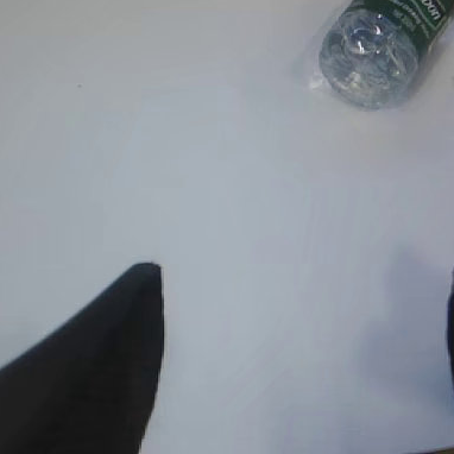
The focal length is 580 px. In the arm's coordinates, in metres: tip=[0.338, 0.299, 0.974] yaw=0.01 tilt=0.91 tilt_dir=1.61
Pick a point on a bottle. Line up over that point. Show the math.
Bottle: pixel (401, 8)
Where the gripper would land: (313, 423)
Offset right in the picture: about 0.055 m
Offset up in the picture: about 0.224 m
Picture right, in the arm's axes = (cos(yaw), sin(yaw)) = (cos(0.01), sin(0.01)) = (1.000, 0.010)
Picture up, in the arm's axes = (-sin(yaw), cos(yaw)) = (-0.010, 1.000)
Move = offset right * picture right + offset up * picture up = 0.055 * (1.000, 0.010) + 0.224 * (-0.010, 1.000) = (0.053, 0.225) m
Target = tip + move = (0.338, 0.299) + (0.053, 0.225) = (0.391, 0.524) m
Distance to move = sqrt(0.053^2 + 0.225^2) = 0.231 m
Lined up before moving (within 0.02 m)? 0.231 >= 0.02, so no
